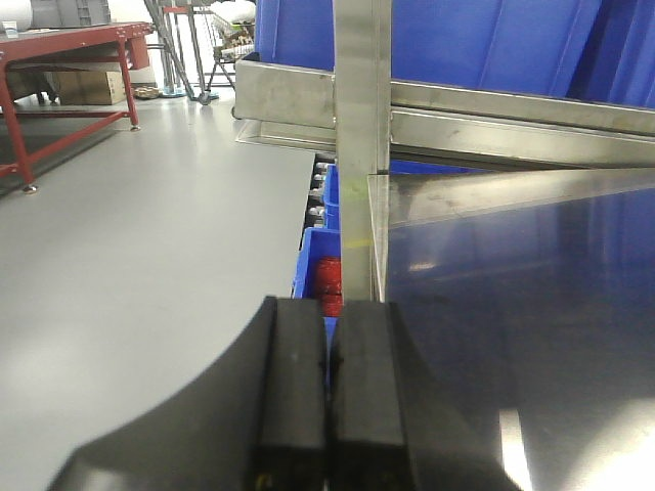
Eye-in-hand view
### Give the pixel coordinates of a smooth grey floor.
154,255

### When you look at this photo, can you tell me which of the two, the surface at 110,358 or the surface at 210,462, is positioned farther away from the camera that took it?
The surface at 110,358.

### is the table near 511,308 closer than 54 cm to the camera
Yes.

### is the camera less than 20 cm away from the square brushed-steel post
No.

